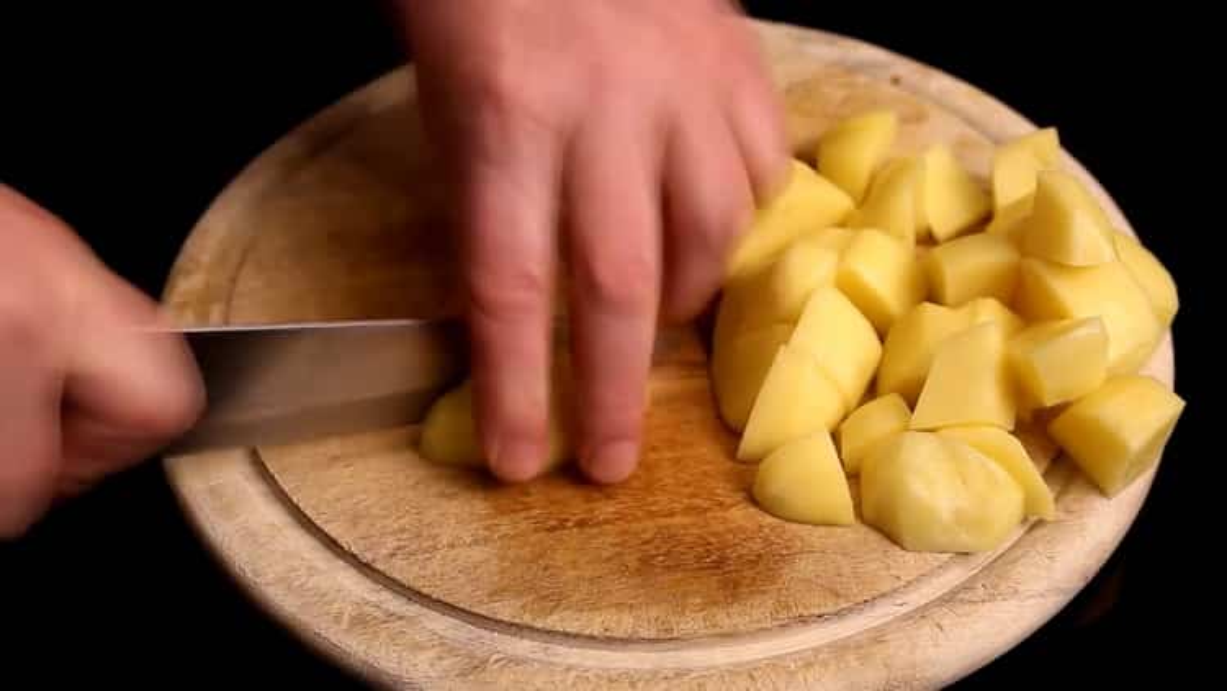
distance camera the knife at <318, 379>
=> Roughly 62.2 cm
Estimate depth: point <897, 374>.
=> Roughly 63.6 cm
How far away does the potato at <938, 495> sit from the point where this was shot?
=> Roughly 59.5 cm
Would you say point <35, 238> or point <791, 302> is farther from the camera?
=> Point <791, 302>
depth of the pile of potato pieces at <936, 339>
=> Roughly 63.0 cm
